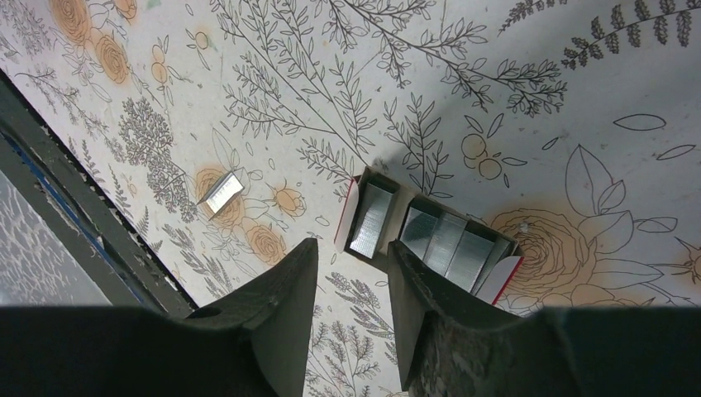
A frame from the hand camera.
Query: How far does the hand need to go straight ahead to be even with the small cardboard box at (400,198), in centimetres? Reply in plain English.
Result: The forward offset of the small cardboard box at (400,198) from the gripper's fingertips along the tool axis is 1.8 cm.
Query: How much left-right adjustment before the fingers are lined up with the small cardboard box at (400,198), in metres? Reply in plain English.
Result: Centering the tool tip on the small cardboard box at (400,198) calls for a sideways translation of 0.021 m to the right.
